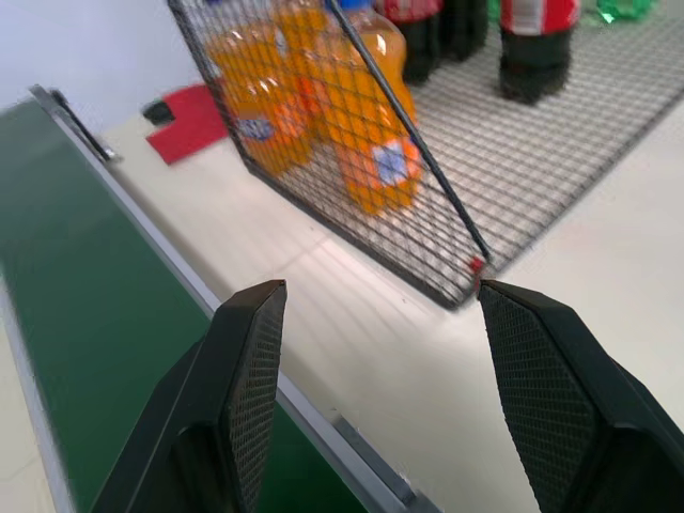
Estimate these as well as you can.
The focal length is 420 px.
true distance the spot at pixel (504, 338) to the spot at pixel (586, 475) (centimeters): 3.3
distance the spot at pixel (357, 202) to the spot at pixel (441, 281) (centimeters): 9.8
the spot at pixel (357, 202) observed depth (centimeters): 32.8
3D dist the spot at pixel (255, 451) to the spot at pixel (503, 64) (centimeters): 37.9
the spot at pixel (503, 64) observed depth (centimeters): 35.7
viewer distance to the spot at pixel (441, 281) (centimeters): 26.8
